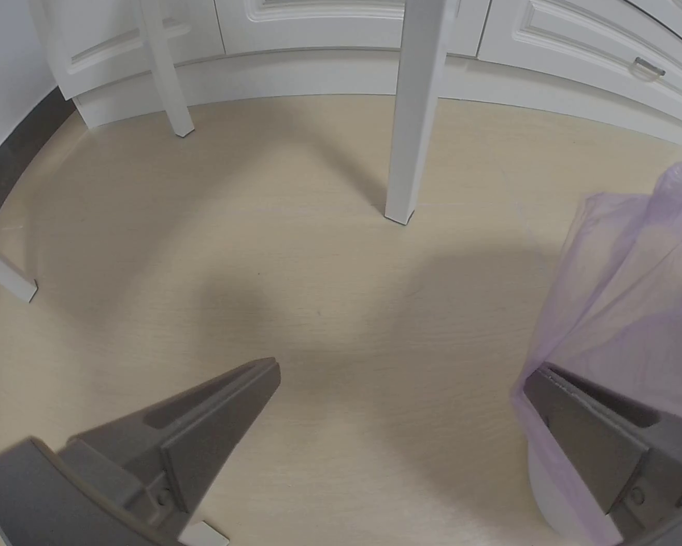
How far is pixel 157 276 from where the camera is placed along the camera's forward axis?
257 mm

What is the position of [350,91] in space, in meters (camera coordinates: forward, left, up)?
(0.397, -0.005, 0.306)

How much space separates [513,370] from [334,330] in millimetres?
150

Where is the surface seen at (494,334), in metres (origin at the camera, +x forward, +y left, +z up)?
(0.203, -0.126, -0.056)

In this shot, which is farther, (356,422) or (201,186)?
(201,186)

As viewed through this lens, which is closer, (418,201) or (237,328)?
(237,328)

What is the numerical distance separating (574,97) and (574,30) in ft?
0.497

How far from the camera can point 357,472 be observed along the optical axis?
0.558 feet

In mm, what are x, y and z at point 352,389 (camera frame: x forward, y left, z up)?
(197, -6, -87)

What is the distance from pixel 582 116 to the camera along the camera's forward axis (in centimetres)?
35.9

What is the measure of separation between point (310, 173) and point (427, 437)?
11.29 inches

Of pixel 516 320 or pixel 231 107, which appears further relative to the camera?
pixel 231 107

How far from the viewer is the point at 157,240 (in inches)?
10.94

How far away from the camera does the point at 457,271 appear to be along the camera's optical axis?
233mm

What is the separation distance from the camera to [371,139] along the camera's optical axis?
335 mm

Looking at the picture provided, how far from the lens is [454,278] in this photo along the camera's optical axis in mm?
230

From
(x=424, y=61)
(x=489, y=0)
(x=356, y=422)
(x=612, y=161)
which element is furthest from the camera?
(x=612, y=161)

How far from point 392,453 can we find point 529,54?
22.23 inches

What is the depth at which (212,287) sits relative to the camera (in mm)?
246

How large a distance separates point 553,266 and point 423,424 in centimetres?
20.7

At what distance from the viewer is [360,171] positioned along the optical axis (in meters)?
0.304

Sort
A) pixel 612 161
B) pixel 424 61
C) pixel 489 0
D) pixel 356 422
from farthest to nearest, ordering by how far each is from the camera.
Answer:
pixel 612 161 > pixel 489 0 > pixel 356 422 > pixel 424 61

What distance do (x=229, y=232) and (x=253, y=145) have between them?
0.149 metres
